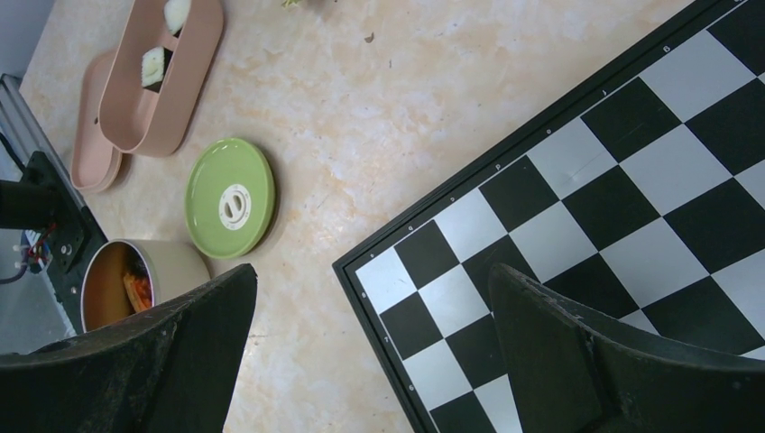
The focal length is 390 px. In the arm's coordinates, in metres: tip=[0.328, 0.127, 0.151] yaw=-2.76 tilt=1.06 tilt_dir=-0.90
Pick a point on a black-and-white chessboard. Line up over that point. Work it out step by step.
Black-and-white chessboard: pixel (623, 180)
Where the gripper would land: (456, 270)
Gap right in the picture: about 0.097 m
Gap up in the picture: about 0.049 m
Picture right, in the arm's axes = (cos(yaw), sin(yaw)) = (cos(-2.76), sin(-2.76)) = (-0.928, -0.372)
Picture up, in the arm's axes = (-sin(yaw), cos(yaw)) = (0.372, -0.928)
Move = gap right * picture right + gap up * picture up = 0.097 * (-0.928, -0.372) + 0.049 * (0.372, -0.928) = (-0.072, -0.082) m
Target = tip + move = (0.328, 0.127) + (-0.072, -0.082) = (0.256, 0.045) m
Distance to move = sqrt((-0.072)^2 + (-0.082)^2) = 0.109 m
Lined up to begin with (within 0.02 m)? 0.109 >= 0.02, so no
